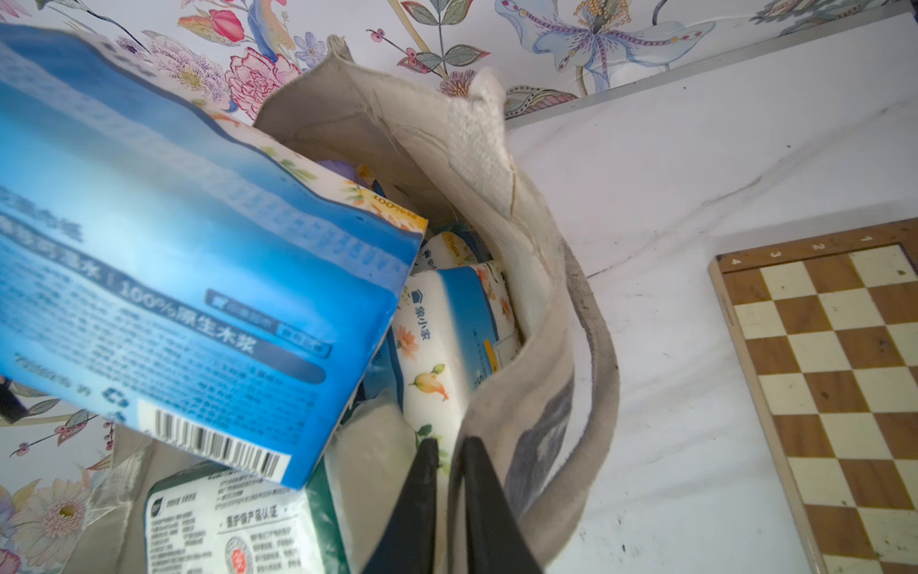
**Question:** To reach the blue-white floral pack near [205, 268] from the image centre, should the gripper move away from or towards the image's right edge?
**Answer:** away from

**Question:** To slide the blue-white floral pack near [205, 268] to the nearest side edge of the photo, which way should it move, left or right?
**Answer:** left

